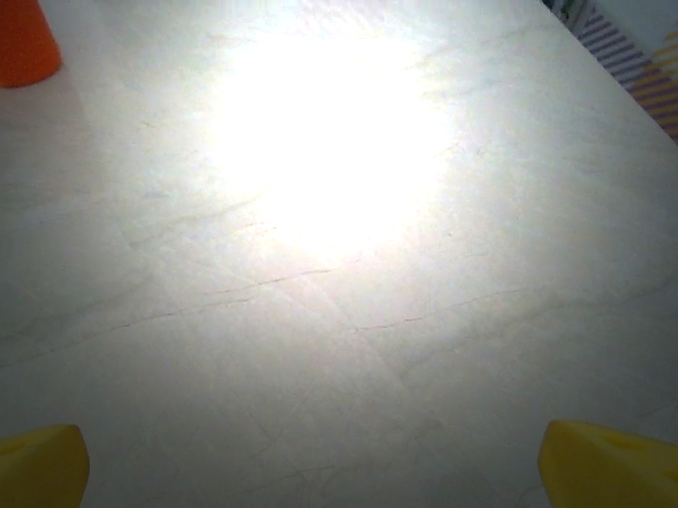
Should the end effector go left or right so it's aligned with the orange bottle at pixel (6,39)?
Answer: left
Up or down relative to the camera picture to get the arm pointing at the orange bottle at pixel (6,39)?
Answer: up
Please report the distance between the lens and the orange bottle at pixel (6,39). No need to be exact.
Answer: 27 cm
